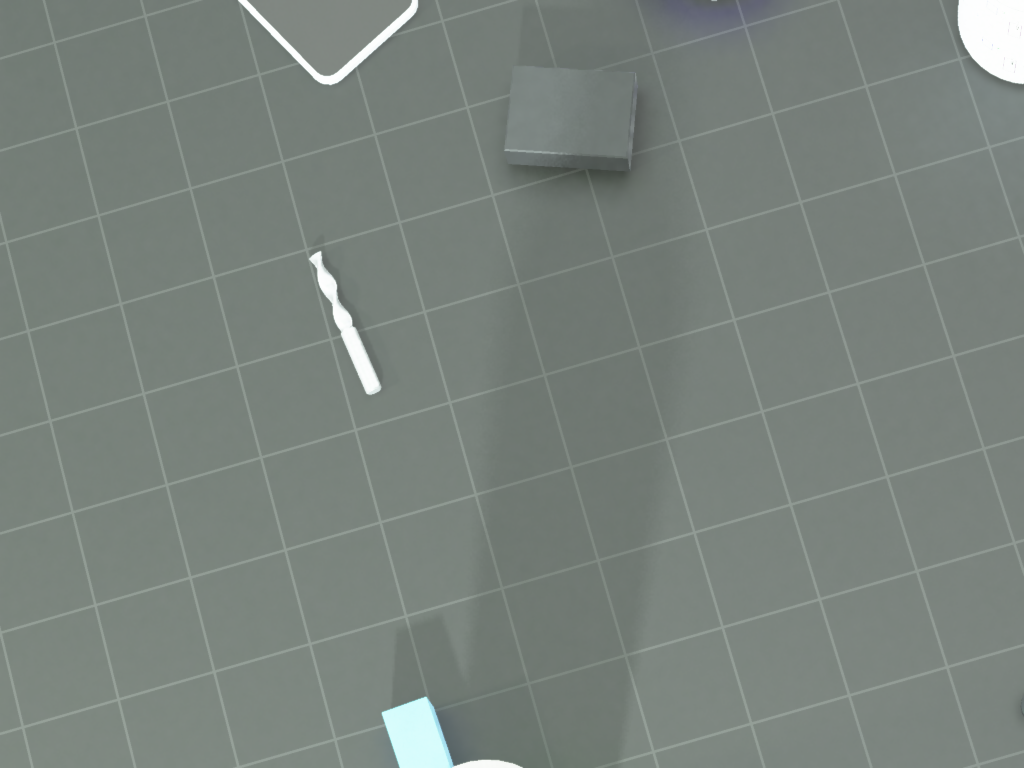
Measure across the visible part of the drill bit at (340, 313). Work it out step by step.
Physical span ≈ 8.2 cm
Endpoints: (314, 254), (375, 392)
Span in pixels = √((375 − 314)² + (392 − 254)²) = 151 px
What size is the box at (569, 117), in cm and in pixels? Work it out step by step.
Physical span ≈ 6.5 cm
Endpoints: (508, 114), (634, 122)
Span in pixels = √((634 − 508)² + (122 − 114)²) = 126 px
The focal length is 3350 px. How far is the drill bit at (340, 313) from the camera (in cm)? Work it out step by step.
Depth = focal length × physical span ÷ span in pixels = 3350 × 8.2 ÷ 151 = 181.9 cm
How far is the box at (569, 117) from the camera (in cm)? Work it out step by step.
Depth = focal length × physical span ÷ span in pixels = 3350 × 6.5 ÷ 126 = 172.8 cm
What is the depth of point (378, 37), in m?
1.77
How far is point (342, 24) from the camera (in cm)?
177.3
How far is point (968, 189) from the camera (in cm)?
172.7
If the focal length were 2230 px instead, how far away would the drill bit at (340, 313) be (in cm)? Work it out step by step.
Depth = focal length × physical span ÷ span in pixels = 2230 × 8.2 ÷ 151 = 121.1 cm
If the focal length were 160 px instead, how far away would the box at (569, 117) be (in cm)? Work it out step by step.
Depth = focal length × physical span ÷ span in pixels = 160 × 6.5 ÷ 126 = 8.3 cm
